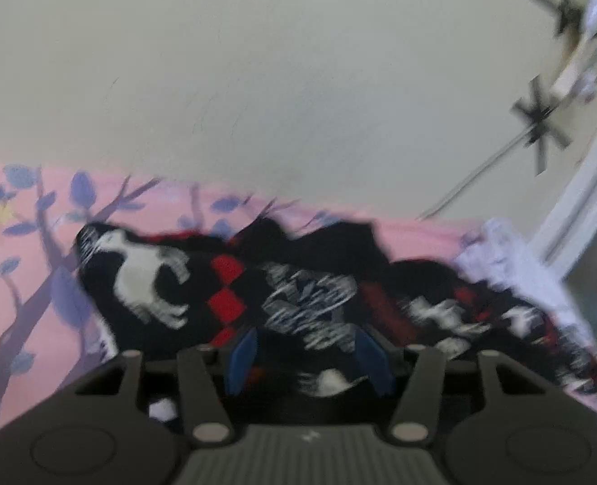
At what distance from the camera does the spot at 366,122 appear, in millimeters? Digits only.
346
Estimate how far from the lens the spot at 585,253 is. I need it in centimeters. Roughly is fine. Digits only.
52
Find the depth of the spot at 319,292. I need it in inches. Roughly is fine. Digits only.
9
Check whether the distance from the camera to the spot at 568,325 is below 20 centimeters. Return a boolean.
False
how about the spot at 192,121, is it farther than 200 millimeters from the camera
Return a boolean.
True
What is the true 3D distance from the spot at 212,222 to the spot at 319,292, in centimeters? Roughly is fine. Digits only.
13
